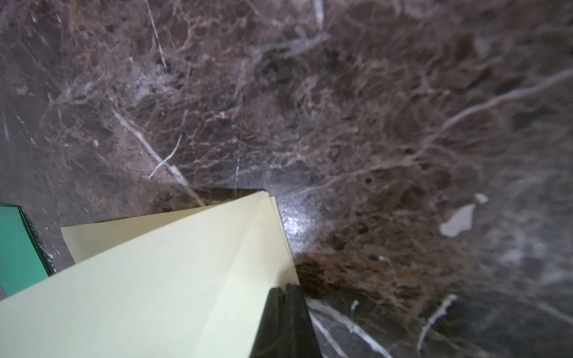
Find which of the spot at (76, 175) and the spot at (287, 225) lies farther from the camera.
the spot at (76, 175)

I'd like the distance from the camera to the spot at (225, 185).
roughly 9.4 cm

how much farther is the spot at (170, 173) compared to the spot at (269, 165)
roughly 2.2 cm

